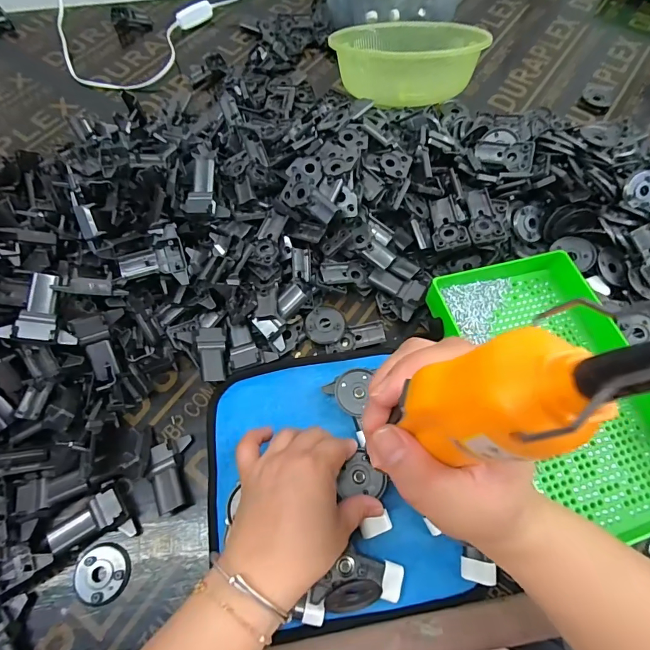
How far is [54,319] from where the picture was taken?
1.113ft

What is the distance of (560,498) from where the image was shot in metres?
0.325

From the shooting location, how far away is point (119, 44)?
0.630 m

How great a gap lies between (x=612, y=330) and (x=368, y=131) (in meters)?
0.303

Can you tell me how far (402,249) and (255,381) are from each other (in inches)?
8.00

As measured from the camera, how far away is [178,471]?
348 millimetres

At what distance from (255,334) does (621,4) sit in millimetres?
822

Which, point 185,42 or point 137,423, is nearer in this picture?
point 137,423

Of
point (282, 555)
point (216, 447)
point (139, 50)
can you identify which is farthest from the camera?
point (139, 50)

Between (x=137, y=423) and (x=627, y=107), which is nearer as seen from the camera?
(x=137, y=423)

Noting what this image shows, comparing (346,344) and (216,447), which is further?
(346,344)

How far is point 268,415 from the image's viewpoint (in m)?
0.378

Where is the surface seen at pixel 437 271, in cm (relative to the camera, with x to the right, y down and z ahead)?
(12.2, -5.8, 44.3)

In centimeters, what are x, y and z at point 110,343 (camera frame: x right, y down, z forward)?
(-19.5, 1.7, 37.2)

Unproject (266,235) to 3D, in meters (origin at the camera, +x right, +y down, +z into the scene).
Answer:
(-0.059, -0.089, 0.408)

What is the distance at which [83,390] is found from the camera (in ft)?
1.216

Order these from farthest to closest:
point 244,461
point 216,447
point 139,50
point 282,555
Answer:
point 139,50
point 216,447
point 244,461
point 282,555

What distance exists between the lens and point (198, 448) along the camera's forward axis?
1.195 feet

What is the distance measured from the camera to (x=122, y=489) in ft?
1.149

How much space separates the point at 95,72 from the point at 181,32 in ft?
0.477

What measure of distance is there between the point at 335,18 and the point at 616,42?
432 millimetres

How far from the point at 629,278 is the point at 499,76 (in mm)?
360

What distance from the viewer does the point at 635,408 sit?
0.360m
